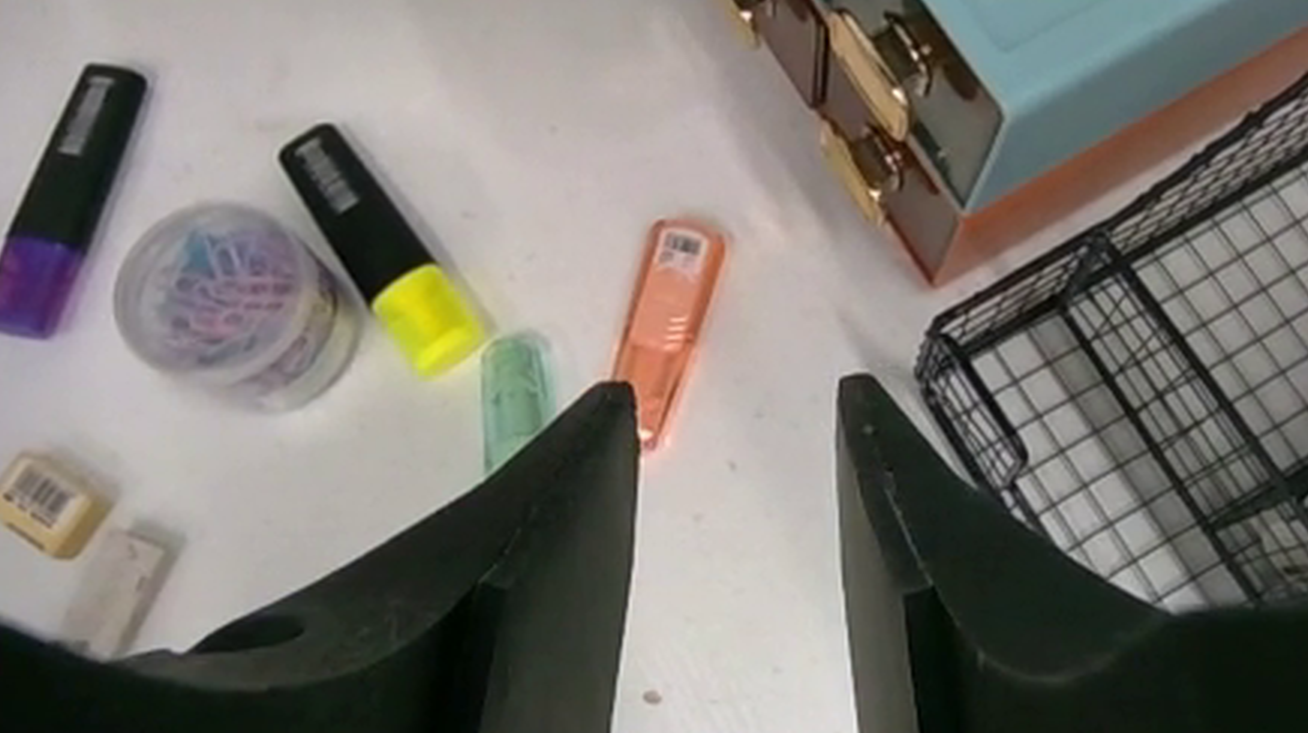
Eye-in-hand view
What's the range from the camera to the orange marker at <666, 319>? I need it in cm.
40.8
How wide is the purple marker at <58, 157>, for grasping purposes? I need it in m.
0.027
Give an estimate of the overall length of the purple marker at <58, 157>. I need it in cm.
10.5
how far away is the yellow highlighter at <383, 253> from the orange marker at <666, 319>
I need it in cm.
10.1
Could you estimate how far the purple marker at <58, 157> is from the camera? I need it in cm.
42.6
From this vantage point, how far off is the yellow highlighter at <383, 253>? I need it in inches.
16.2
